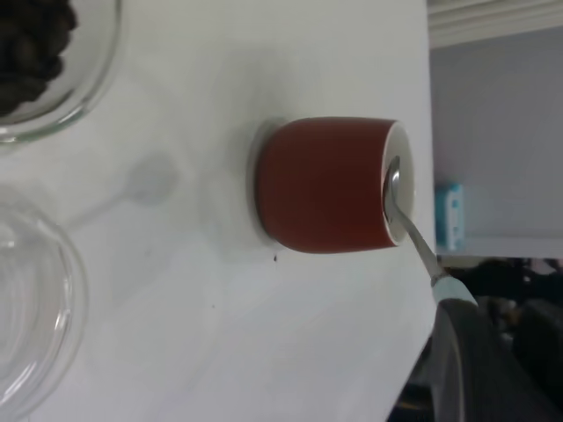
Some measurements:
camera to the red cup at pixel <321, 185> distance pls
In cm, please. Maybe 32.4 cm.
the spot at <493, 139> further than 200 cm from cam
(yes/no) no
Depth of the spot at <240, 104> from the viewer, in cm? 34.0 cm from the camera.
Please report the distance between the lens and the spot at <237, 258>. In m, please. Roughly 0.337 m.
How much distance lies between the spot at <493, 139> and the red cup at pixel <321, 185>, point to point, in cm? Close to 131.5 cm.
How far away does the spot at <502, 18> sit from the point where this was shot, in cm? It's about 117.4 cm away.
